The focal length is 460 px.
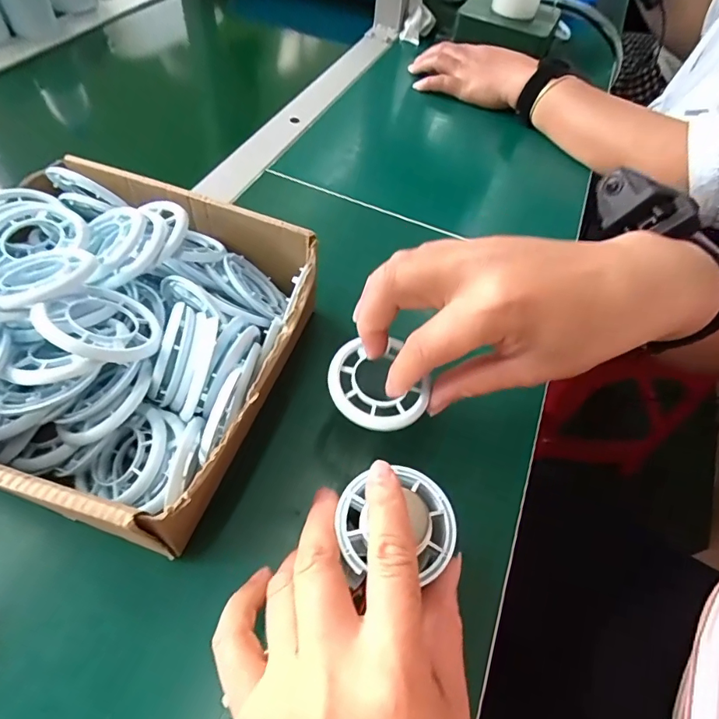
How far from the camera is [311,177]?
34.72 inches

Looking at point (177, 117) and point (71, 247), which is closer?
point (71, 247)

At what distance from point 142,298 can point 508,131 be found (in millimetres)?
475

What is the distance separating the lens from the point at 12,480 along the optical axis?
0.614 ft

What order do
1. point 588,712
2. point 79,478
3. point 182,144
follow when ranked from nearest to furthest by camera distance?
point 79,478 → point 588,712 → point 182,144

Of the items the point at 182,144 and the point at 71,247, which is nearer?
the point at 71,247

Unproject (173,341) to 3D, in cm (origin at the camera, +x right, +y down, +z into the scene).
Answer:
(-9.8, -0.9, 24.1)

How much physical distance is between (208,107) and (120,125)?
17.5 cm

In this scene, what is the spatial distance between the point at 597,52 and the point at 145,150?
0.82m

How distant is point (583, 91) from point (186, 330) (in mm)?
489

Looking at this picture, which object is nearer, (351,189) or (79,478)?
(79,478)

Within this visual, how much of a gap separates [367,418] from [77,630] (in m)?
0.18

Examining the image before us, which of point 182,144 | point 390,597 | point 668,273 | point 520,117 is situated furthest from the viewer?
point 182,144

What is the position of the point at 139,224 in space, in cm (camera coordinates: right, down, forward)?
(-12.8, -7.9, 26.8)

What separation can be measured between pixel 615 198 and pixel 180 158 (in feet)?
3.09

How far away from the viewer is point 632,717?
42.6 centimetres

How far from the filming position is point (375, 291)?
8.88 inches

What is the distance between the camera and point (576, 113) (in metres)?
0.49

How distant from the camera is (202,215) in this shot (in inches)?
12.03

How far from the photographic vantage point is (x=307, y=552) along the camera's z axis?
0.636ft

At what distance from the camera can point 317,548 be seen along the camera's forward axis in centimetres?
19.3

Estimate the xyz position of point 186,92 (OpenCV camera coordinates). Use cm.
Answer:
(-33.3, -51.3, 88.4)

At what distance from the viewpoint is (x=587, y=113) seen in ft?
1.58
